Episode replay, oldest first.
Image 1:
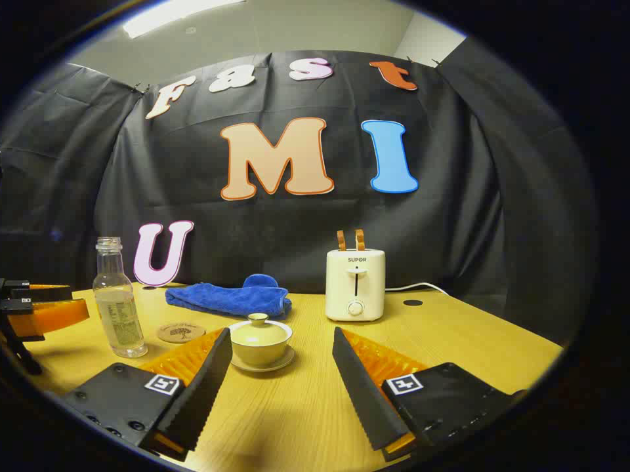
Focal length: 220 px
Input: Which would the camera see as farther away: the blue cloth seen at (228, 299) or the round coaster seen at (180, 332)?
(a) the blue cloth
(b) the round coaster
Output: (a) the blue cloth
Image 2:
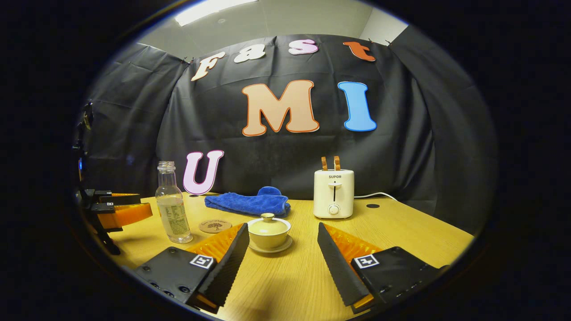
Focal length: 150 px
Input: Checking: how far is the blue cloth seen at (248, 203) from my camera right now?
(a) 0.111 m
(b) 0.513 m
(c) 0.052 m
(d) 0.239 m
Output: (b) 0.513 m
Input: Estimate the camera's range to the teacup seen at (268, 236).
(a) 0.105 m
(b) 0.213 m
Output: (b) 0.213 m
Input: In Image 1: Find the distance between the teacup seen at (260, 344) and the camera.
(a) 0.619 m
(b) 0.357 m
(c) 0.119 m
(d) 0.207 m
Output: (d) 0.207 m
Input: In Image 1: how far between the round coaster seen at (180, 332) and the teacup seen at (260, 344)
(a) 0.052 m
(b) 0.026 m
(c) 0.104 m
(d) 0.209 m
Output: (d) 0.209 m
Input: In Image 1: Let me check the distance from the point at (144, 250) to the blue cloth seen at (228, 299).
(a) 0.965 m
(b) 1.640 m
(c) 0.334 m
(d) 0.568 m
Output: (d) 0.568 m
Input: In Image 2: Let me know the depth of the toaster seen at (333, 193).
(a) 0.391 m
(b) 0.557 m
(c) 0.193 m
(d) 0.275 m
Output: (a) 0.391 m
